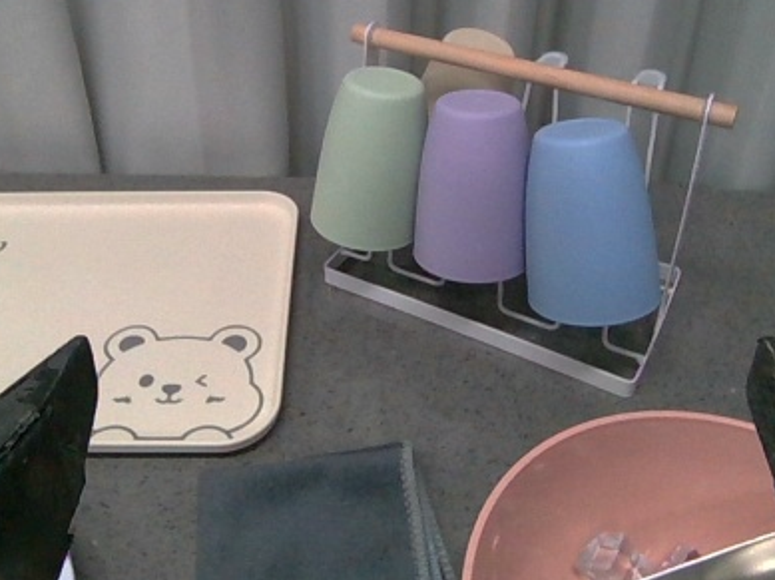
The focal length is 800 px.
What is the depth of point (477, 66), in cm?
51.8
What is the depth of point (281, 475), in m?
0.428
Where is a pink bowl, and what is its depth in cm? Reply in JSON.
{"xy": [640, 531], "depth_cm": 36.3}
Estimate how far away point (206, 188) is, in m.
0.710
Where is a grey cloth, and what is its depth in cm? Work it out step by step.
Position in the image: (311, 559)
Opposite edges: (196, 545), (443, 545)
Apparent size = 443 − 196 = 247 px
True size ≈ 12.4 cm
Distance from the camera = focal length × true size ÷ apparent size = 800 × 12.4 ÷ 247 = 40.2 cm
